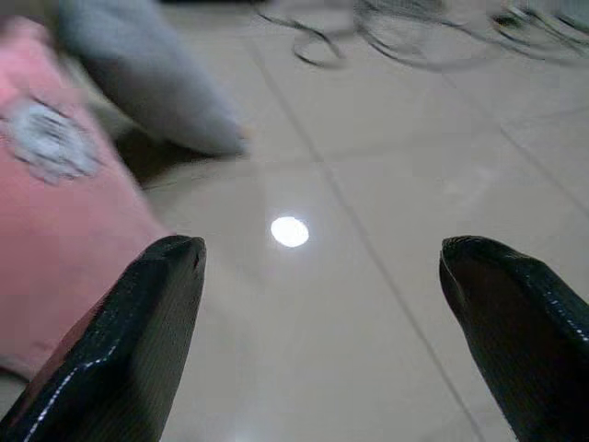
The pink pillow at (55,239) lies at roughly 13.9 inches from the camera.
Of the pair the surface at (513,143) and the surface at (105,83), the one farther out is the surface at (513,143).
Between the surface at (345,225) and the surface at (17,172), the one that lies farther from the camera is the surface at (345,225).
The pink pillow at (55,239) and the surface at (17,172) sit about 2.7 inches from each other.
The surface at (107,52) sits 17.8 inches from the camera.
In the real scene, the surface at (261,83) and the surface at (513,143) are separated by 26.3 inches, point to point.
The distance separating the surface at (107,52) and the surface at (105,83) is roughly 2.0 inches.
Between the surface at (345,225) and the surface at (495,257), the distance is 25.7 inches.
